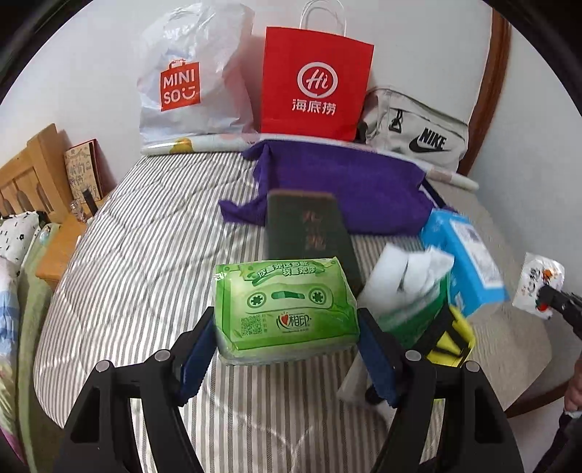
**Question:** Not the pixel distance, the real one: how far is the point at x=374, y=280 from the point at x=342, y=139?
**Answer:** 414 mm

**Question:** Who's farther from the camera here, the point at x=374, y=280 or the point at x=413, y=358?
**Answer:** the point at x=374, y=280

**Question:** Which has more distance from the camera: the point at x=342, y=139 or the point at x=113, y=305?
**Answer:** the point at x=342, y=139

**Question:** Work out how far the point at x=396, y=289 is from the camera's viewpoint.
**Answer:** 183 mm

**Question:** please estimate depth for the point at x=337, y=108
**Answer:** 414 mm

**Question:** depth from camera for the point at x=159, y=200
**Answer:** 304 mm

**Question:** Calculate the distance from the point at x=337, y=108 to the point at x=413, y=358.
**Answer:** 503 mm

